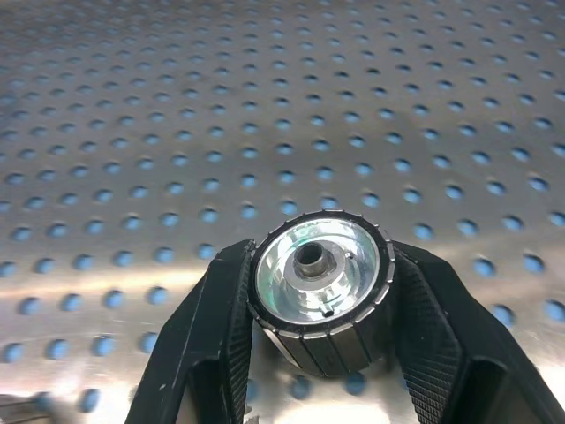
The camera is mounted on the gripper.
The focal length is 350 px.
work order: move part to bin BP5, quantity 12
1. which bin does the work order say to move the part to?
bin BP5
2. For my depth test, please say which of pixel column 401, row 167 and the spot seen at column 320, row 284 is the farther object.
pixel column 401, row 167
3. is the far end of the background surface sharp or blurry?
it's blurry, getting softer toward the top of the photo.
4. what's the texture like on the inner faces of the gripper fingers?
they're covered in fine ridges.
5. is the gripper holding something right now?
yes, it is
6. For this image, determine the depth of pixel column 259, row 78. I need it in meters. Leave out the unit.
0.191
